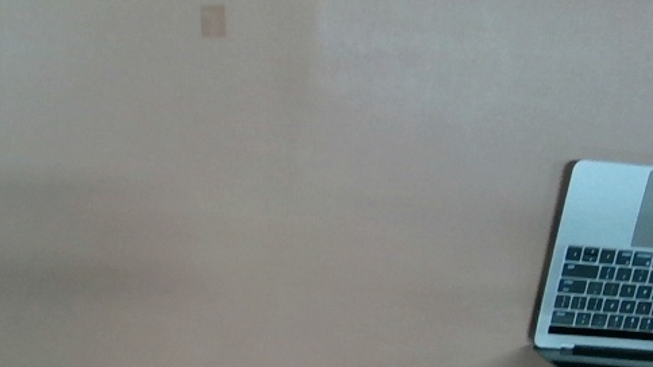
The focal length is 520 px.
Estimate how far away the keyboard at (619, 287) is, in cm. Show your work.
True size ≈ 9.4 cm
Opposite edges: (616, 331), (622, 250)
Size in the image = √((622 − 616)² + (331 − 250)²) = 81 px
Distance = focal length × true size / size in the image = 520 × 9.4 / 81 = 60.3 cm
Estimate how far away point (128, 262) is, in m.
0.555
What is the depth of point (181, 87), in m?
0.516
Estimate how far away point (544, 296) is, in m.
0.571
